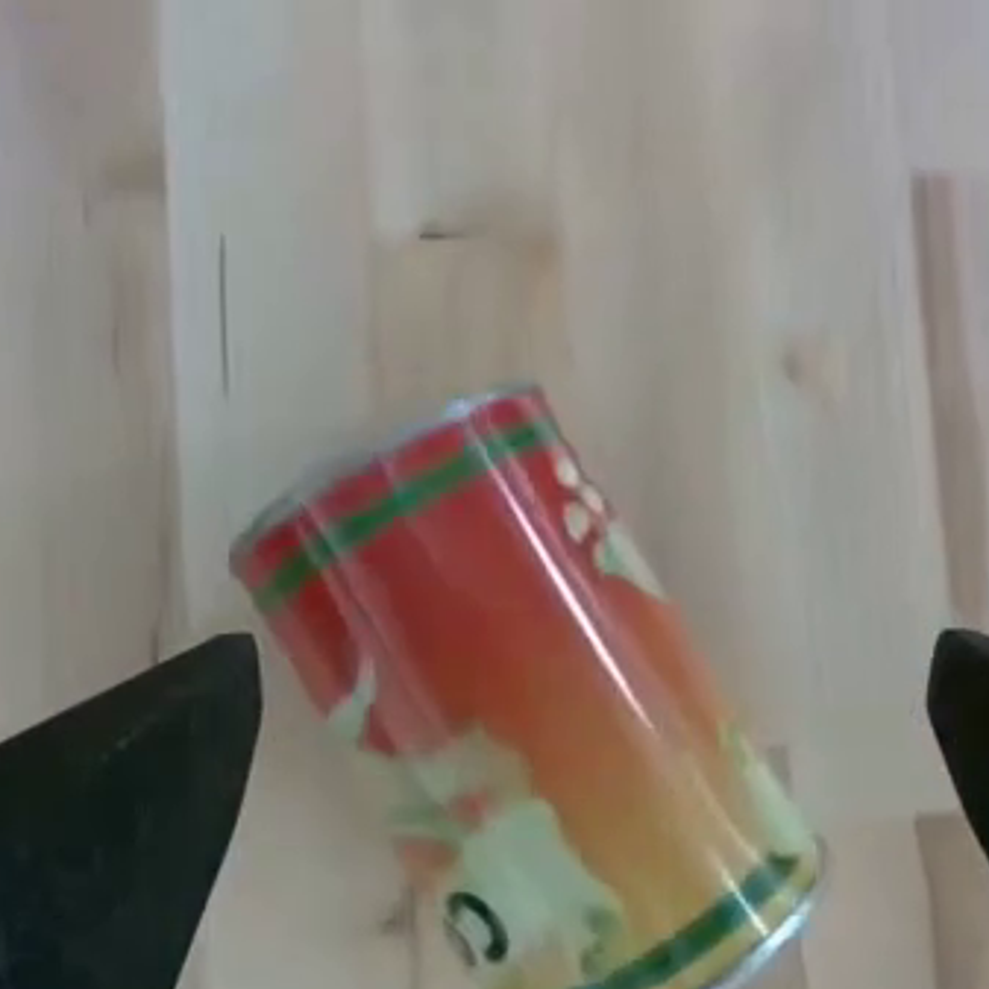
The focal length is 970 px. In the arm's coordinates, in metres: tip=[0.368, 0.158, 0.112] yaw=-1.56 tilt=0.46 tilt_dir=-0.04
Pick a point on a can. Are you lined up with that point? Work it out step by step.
Can: at (603, 837)
Spot straight below the gripper: (588, 666)
Gap right in the picture ≈ 0.002 m
Gap up in the picture ≈ -0.027 m
Picture right, in the arm's axes = (cos(yaw), sin(yaw)) = (cos(-1.56), sin(-1.56)) = (0.011, -1.000)
Picture up, in the arm's axes = (-sin(yaw), cos(yaw)) = (1.000, 0.011)
Move = gap right * picture right + gap up * picture up = 0.002 * (0.011, -1.000) + (-0.027) * (1.000, 0.011) = (-0.027, -0.002) m
New position = tip + move = (0.368, 0.158) + (-0.027, -0.002) = (0.341, 0.156) m
Distance to move = sqrt((-0.027)^2 + (-0.002)^2) = 0.027 m
Lined up (within 0.02 m)? 0.027 >= 0.02, so no
